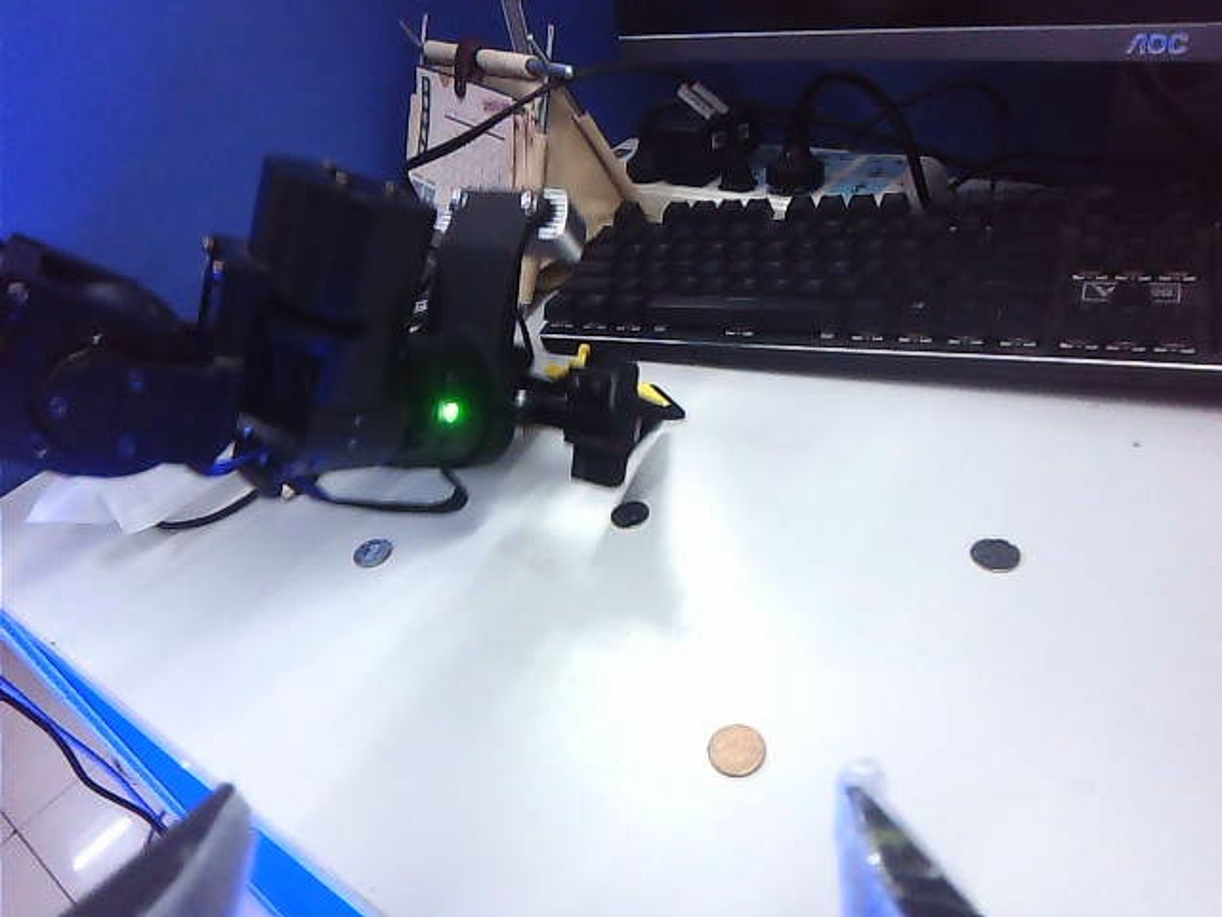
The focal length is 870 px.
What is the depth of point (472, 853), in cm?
30.0
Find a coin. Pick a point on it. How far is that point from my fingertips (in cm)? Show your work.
Where the fingertips would meet: at (540, 794), depth ≈ 9.6 cm
Coin: at (736, 746), depth ≈ 31.0 cm
Ahead = object depth − fingertip depth = 31.0 − 9.6 = 21.4 cm
Right of the fingertips ≈ 5.0 cm
Down from the fingertips ≈ 6.6 cm
Total distance = √(ahead² + right² + down²) = √(21.4² + 5.0² + 6.6²) = 22.9 cm
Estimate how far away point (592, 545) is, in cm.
40.8
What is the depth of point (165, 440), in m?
0.29
